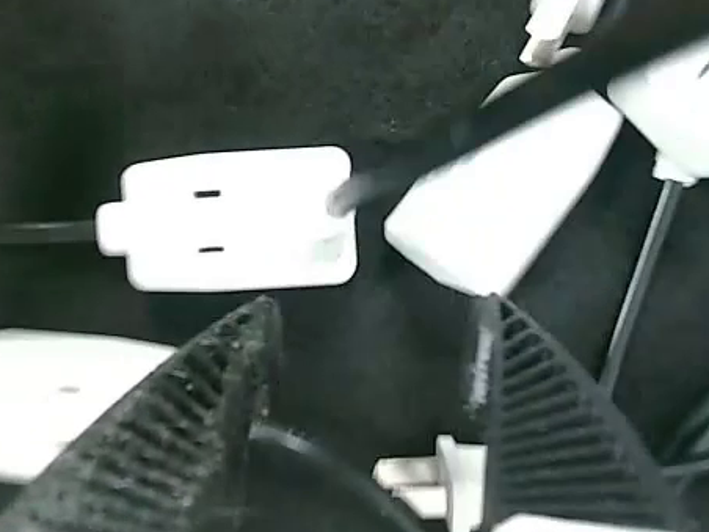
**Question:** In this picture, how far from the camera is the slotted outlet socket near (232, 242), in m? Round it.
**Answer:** I'd say 0.15 meters.

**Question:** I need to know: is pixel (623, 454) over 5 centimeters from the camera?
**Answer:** Yes.

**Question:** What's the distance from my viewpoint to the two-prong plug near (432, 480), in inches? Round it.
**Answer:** 7 inches, roughly.

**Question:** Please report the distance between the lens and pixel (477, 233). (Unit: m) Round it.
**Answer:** Close to 0.14 meters.

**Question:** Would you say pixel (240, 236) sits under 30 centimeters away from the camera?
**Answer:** Yes.

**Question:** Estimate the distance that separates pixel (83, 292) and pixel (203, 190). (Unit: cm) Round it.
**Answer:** Straight line: 4 centimeters.

